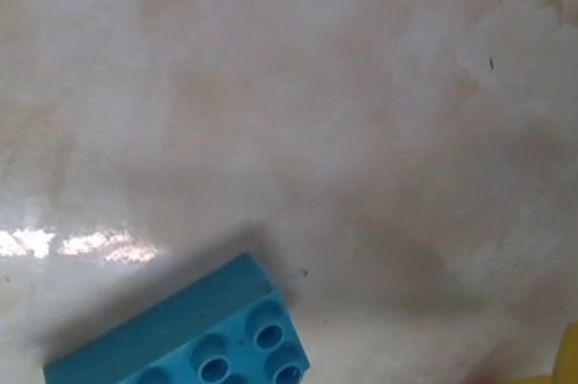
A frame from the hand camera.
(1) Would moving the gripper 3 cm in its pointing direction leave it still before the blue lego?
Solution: Yes.
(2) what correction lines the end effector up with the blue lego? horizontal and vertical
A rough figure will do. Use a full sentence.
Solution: To line the gripper up with the blue lego, it should move 1 cm left and 6 cm down.
